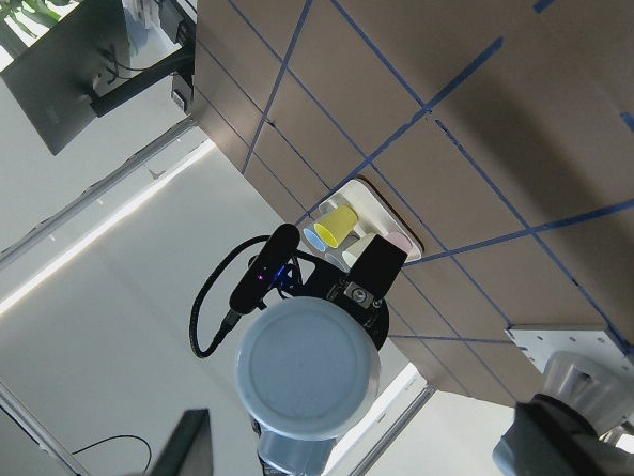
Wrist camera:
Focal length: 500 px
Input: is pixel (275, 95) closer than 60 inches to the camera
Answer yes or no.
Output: Yes
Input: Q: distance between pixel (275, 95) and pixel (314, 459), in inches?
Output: Approx. 30.5 inches
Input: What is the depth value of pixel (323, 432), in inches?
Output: Approx. 7.8 inches
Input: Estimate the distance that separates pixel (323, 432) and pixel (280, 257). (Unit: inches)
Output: Approx. 9.1 inches
